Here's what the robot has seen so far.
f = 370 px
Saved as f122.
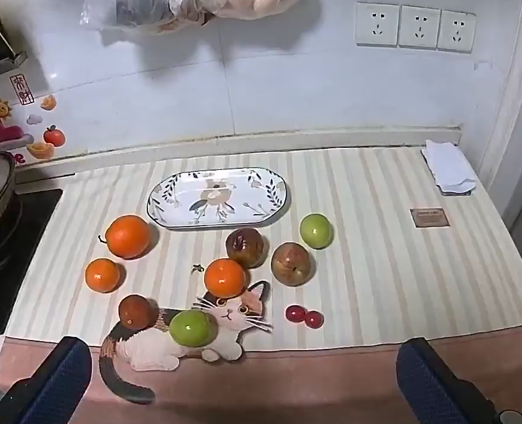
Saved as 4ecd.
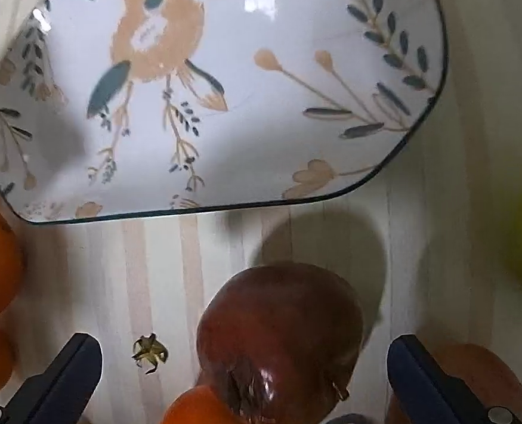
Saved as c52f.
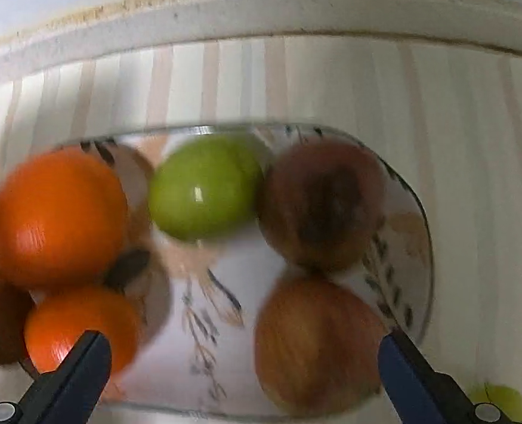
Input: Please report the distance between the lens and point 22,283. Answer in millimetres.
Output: 157 mm
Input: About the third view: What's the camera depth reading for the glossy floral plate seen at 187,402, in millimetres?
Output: 177 mm
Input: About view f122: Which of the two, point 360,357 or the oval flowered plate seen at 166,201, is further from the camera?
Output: the oval flowered plate seen at 166,201
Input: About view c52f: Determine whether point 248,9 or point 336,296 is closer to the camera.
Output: point 336,296
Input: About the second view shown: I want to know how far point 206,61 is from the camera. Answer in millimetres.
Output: 174 mm
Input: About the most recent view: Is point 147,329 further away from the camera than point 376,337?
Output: yes
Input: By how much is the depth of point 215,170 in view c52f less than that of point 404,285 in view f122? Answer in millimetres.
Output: 407 mm
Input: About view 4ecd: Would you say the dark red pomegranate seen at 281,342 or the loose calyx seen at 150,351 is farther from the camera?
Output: the loose calyx
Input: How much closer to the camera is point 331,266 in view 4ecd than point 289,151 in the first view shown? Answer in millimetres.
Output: 677 mm
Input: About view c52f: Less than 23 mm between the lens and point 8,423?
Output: no
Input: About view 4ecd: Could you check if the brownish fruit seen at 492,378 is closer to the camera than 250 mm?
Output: yes
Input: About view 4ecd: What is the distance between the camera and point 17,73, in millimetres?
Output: 205 mm
